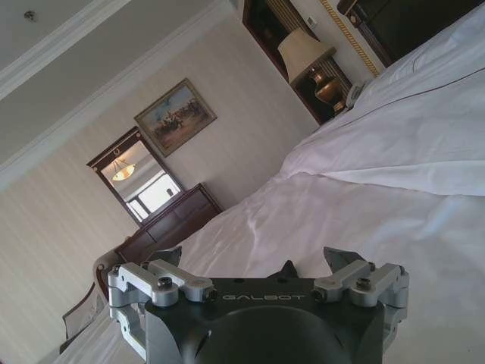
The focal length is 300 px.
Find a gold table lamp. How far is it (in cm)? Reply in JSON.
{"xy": [301, 52], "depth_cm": 221.6}
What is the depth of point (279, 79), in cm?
360.9
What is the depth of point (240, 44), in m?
3.580
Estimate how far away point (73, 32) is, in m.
2.520
